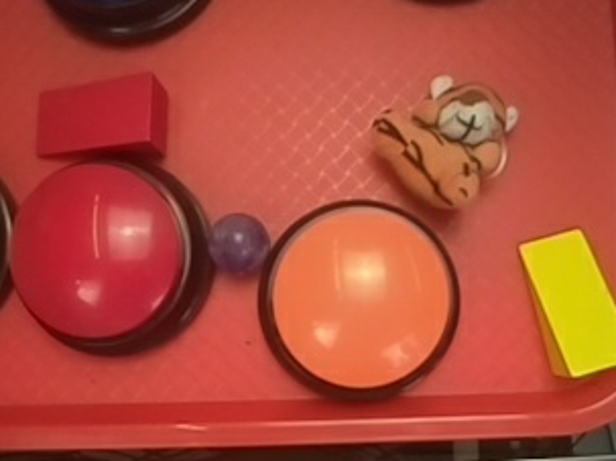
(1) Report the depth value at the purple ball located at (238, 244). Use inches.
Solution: 11.1 in.
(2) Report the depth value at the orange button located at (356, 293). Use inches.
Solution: 10.7 in.
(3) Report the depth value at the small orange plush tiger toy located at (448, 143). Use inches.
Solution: 10.9 in.
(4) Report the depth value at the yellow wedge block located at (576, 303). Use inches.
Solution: 11.3 in.
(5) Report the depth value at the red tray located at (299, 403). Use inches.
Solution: 11.7 in.
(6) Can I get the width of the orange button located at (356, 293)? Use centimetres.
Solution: 8.1 cm.
